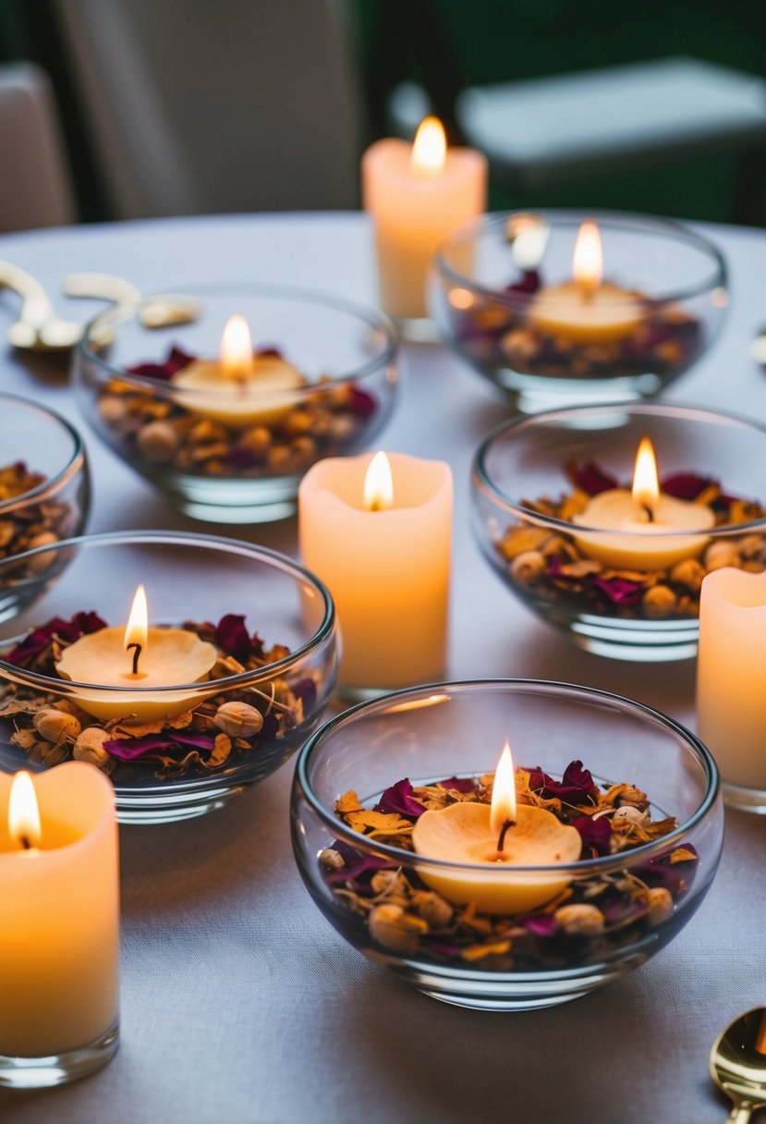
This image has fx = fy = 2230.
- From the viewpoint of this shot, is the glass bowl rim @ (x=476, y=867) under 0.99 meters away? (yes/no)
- Yes
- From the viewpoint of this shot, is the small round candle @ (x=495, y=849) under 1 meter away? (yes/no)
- Yes
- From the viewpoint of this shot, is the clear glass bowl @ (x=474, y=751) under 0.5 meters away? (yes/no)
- No
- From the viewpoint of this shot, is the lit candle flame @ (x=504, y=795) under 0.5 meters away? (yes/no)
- No
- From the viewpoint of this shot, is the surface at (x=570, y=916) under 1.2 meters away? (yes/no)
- Yes
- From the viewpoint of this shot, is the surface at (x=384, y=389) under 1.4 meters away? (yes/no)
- Yes
